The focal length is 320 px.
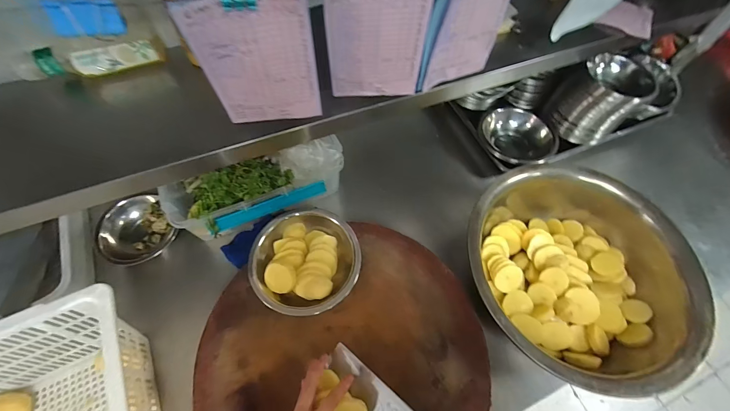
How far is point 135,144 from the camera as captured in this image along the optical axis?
25.86 inches

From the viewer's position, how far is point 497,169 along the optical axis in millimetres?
802

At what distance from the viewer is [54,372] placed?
22.31 inches

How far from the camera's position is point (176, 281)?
2.365 feet

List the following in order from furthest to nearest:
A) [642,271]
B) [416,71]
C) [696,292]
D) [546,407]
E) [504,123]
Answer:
1. [546,407]
2. [504,123]
3. [642,271]
4. [696,292]
5. [416,71]

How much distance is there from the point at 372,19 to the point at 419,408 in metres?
0.571

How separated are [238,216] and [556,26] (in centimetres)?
70.5

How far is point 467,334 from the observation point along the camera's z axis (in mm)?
554

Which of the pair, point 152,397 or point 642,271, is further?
point 642,271

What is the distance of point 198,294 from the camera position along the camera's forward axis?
726 mm

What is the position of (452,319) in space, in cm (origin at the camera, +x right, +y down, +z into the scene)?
(15.8, 20.5, 56.7)

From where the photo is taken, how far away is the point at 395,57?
43.9 cm

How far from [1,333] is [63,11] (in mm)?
496

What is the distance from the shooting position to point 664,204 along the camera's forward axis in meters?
0.851

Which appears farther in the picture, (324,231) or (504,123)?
(504,123)

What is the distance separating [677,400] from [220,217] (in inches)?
71.66

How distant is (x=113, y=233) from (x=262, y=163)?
35.9cm

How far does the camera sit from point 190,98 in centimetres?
62.7

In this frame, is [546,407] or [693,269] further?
[546,407]

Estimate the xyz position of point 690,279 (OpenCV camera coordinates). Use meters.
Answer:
(0.571, 0.131, 0.554)

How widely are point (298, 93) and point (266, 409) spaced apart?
1.567ft

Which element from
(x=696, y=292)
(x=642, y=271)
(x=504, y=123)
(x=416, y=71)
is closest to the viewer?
(x=416, y=71)

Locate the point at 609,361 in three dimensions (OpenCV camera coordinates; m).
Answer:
(0.455, 0.289, 0.586)
